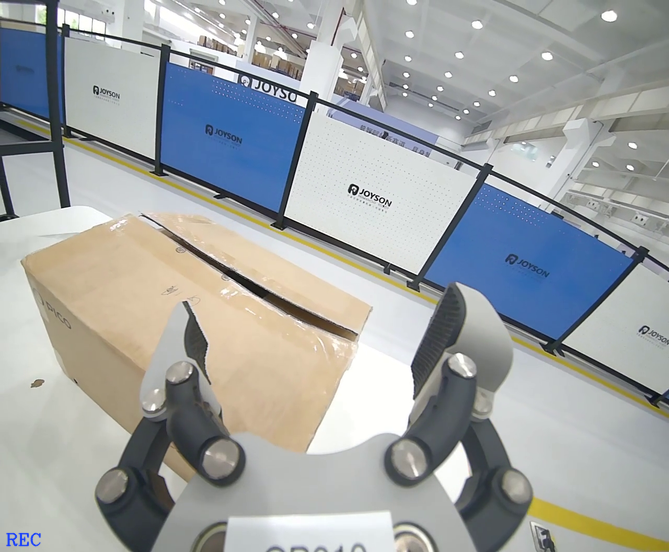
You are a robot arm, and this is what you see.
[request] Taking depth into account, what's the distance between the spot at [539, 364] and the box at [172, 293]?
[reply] 2.69m
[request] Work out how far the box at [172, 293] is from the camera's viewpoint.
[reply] 0.24m
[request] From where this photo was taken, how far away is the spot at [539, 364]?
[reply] 2.02m
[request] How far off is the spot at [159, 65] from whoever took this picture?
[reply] 2.11m
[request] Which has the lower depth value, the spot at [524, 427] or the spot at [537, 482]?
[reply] the spot at [537, 482]
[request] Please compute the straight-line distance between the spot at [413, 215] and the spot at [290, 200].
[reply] 1.15m
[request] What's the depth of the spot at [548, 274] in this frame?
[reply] 2.08m
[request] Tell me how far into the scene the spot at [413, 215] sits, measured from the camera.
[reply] 2.20m
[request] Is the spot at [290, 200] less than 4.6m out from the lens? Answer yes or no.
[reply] yes
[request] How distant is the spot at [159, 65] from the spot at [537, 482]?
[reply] 3.96m
